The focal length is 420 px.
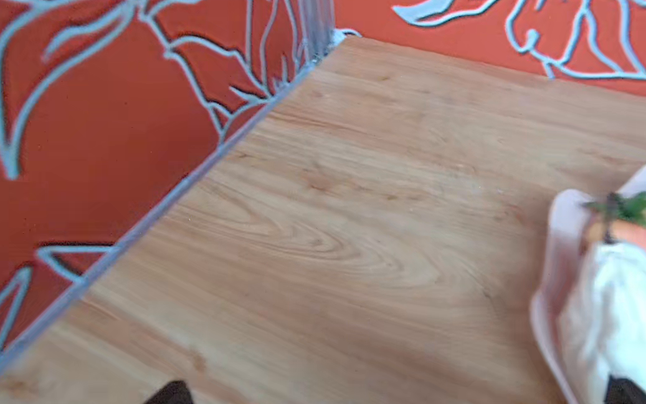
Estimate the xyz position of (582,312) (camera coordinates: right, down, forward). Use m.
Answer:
(0.124, 0.049, 0.187)

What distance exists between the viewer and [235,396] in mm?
285

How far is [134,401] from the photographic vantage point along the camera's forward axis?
29.4cm

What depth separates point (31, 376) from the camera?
0.315 m

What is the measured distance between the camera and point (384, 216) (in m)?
0.369

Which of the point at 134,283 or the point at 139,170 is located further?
the point at 139,170

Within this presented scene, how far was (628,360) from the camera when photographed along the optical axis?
0.536ft

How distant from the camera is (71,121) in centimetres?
33.9

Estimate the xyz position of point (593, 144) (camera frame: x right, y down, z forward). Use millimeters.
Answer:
(285, -56, 396)

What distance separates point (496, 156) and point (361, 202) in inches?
5.79

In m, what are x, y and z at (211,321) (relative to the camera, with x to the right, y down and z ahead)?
(-0.075, 0.077, 0.324)

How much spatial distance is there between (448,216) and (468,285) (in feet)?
0.221

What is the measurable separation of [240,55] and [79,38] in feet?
0.553

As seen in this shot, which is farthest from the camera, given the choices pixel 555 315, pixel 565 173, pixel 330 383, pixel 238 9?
pixel 238 9

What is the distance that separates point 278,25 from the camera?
0.507m

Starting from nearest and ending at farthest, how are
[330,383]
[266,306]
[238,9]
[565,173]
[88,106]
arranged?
1. [330,383]
2. [266,306]
3. [88,106]
4. [565,173]
5. [238,9]

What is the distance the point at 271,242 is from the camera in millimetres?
365

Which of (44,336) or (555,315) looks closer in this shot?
(555,315)

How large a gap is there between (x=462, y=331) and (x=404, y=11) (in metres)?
0.398

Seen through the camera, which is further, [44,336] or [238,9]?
[238,9]

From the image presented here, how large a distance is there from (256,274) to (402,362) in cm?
13.0

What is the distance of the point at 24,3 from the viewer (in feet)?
0.962

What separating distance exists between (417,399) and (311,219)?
16.7 centimetres
